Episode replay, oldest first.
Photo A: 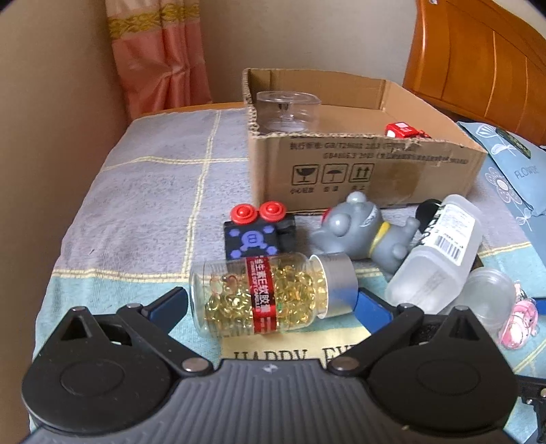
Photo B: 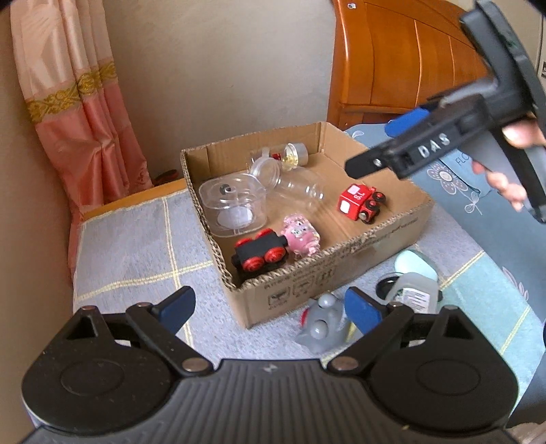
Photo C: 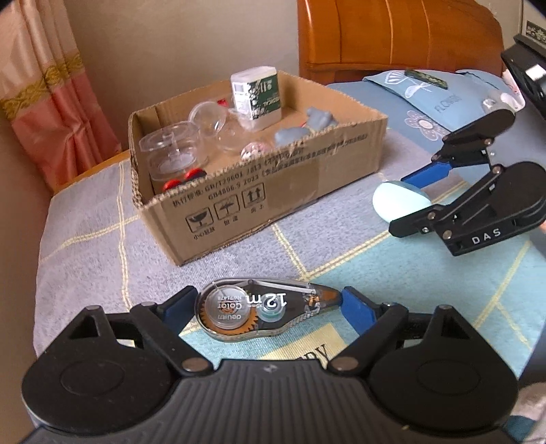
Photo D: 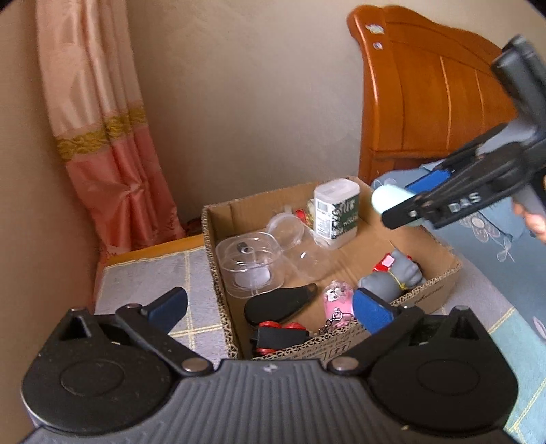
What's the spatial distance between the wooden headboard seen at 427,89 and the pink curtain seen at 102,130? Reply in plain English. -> The straight-line distance between the wooden headboard seen at 427,89 and the pink curtain seen at 102,130 is 99.6 centimetres.
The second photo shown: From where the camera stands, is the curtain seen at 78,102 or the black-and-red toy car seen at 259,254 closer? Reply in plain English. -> Of the curtain seen at 78,102 and the black-and-red toy car seen at 259,254, the shallower in depth is the black-and-red toy car.
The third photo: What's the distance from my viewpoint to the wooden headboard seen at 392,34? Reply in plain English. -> Seen from the camera, the wooden headboard seen at 392,34 lies at a depth of 68.0 centimetres.
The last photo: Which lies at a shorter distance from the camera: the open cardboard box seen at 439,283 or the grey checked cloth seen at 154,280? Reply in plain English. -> Between the grey checked cloth seen at 154,280 and the open cardboard box seen at 439,283, the nearer to the camera turns out to be the open cardboard box.
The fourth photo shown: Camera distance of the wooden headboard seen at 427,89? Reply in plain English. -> Along the camera's viewing axis, the wooden headboard seen at 427,89 is 68.0 centimetres out.
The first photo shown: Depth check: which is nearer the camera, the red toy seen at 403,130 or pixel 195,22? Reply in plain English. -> Of pixel 195,22 and the red toy seen at 403,130, the one nearer the lens is the red toy seen at 403,130.
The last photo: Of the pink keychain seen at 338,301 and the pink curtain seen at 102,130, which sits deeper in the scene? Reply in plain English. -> Looking at the pink keychain seen at 338,301 and the pink curtain seen at 102,130, the one further back is the pink curtain.
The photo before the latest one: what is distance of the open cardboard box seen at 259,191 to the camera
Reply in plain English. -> The image puts the open cardboard box seen at 259,191 at a depth of 20.9 centimetres.
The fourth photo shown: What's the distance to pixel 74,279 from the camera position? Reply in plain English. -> Along the camera's viewing axis, pixel 74,279 is 47.6 centimetres out.
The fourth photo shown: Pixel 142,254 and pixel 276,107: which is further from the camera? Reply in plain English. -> Of pixel 142,254 and pixel 276,107, the camera is farther from pixel 276,107.
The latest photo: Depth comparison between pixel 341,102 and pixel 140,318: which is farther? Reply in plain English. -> Of pixel 341,102 and pixel 140,318, the more remote from the camera is pixel 341,102.
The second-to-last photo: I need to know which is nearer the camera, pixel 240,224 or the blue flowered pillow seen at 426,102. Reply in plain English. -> Out of pixel 240,224 and the blue flowered pillow seen at 426,102, closest to the camera is pixel 240,224.
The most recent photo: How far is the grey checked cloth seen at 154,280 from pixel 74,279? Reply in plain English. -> Going straight from the grey checked cloth seen at 154,280 to pixel 74,279 covers 34.5 centimetres.
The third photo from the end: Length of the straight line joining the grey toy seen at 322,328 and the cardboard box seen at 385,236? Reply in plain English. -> The straight-line distance between the grey toy seen at 322,328 and the cardboard box seen at 385,236 is 11.1 centimetres.
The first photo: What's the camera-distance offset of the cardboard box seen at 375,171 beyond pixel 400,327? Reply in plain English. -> The distance from the camera to the cardboard box seen at 375,171 exceeds that to pixel 400,327 by 11.9 centimetres.
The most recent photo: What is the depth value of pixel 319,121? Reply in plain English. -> Pixel 319,121 appears at a camera distance of 86.9 centimetres.
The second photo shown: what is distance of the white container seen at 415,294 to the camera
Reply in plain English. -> From the look of it, the white container seen at 415,294 is 19.0 centimetres from the camera.
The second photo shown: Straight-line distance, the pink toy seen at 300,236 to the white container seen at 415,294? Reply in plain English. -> A string stretched from the pink toy seen at 300,236 to the white container seen at 415,294 would measure 13.3 centimetres.
